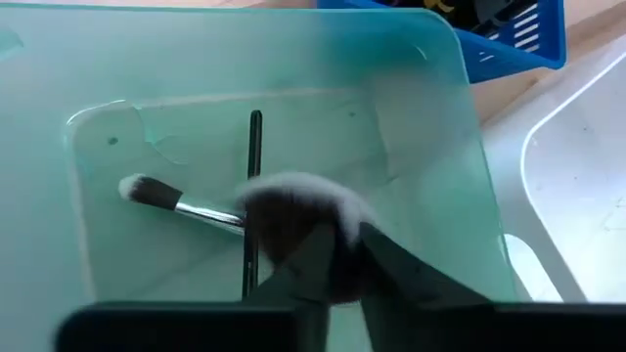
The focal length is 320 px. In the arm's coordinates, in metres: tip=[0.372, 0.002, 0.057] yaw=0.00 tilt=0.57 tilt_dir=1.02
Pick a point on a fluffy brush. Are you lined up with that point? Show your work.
Fluffy brush: at (293, 213)
Where the gripper would land: (293, 229)
Offset right in the picture ~ -0.013 m
Offset up in the picture ~ 0.008 m
Picture right, in the arm's axes = (cos(yaw), sin(yaw)) = (cos(0.00), sin(0.00)) = (1.000, 0.000)
Picture up, in the arm's axes = (-sin(yaw), cos(yaw)) = (0.000, 1.000)
Move = offset right * picture right + offset up * picture up = -0.013 * (1.000, 0.000) + 0.008 * (0.000, 1.000) = (-0.013, 0.008) m
New position = tip + move = (0.372, 0.002) + (-0.013, 0.008) = (0.359, 0.010) m
Distance to move = sqrt((-0.013)**2 + 0.008**2) = 0.015 m
Lined up (within 0.02 m)? 0.015 < 0.02, so yes
